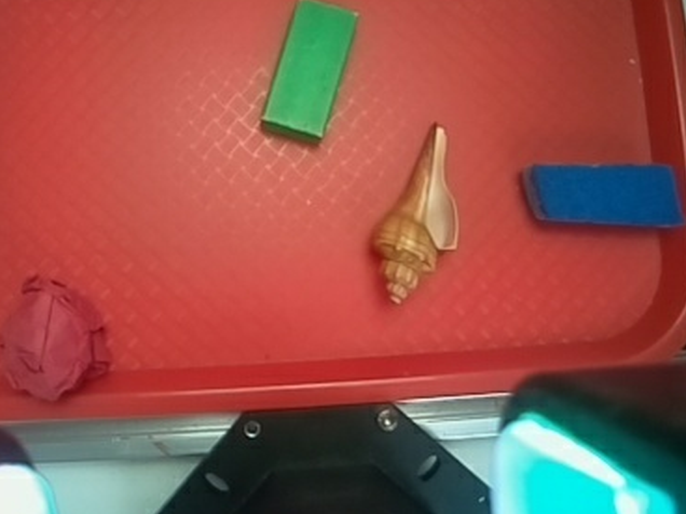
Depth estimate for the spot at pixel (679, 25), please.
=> That's 29.7 cm.
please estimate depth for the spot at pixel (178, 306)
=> About 28.0 cm.
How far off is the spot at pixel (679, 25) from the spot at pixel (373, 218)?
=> ~17.3 cm
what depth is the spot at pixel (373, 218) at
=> The camera is 29.3 cm from the spot at pixel (373, 218).
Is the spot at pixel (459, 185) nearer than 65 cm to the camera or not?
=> Yep.
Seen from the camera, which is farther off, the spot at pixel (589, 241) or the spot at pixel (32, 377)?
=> The spot at pixel (589, 241) is further away.
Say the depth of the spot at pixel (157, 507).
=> Depth: 27.4 cm.
